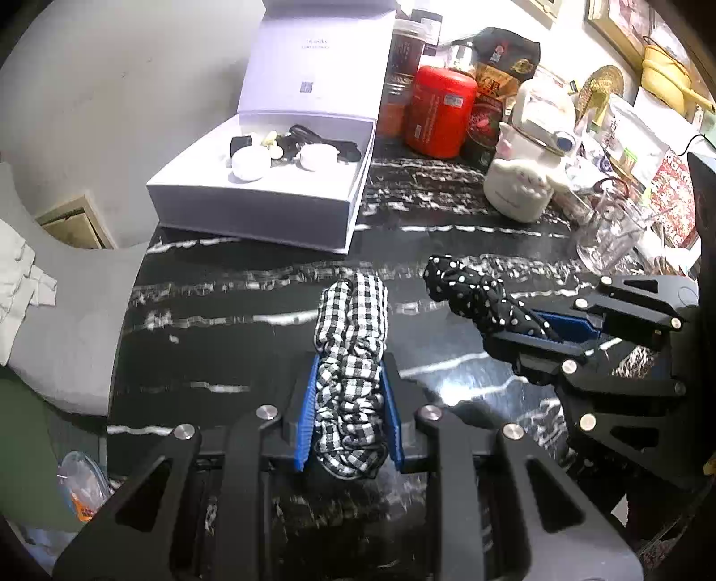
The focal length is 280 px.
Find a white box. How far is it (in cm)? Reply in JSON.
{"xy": [347, 95], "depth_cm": 33.6}
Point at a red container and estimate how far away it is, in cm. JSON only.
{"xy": [443, 93], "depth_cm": 32.2}
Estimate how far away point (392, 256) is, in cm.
26.1
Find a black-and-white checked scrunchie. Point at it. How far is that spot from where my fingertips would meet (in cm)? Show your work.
Where the fingertips would meet: pixel (348, 357), depth ≈ 13.1 cm
Black-and-white checked scrunchie: pixel (351, 327), depth ≈ 12.0 cm
Ahead = object depth − fingertip depth = 12.0 − 13.1 = -1.1 cm
Right of the fingertips ≈ 0.2 cm
Down from the fingertips ≈ -1.7 cm
Total distance = √(ahead² + right² + down²) = √((-1.1)² + 0.2² + (-1.7)²) = 2.0 cm
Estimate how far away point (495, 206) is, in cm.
32.9
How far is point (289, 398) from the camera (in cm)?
8.7
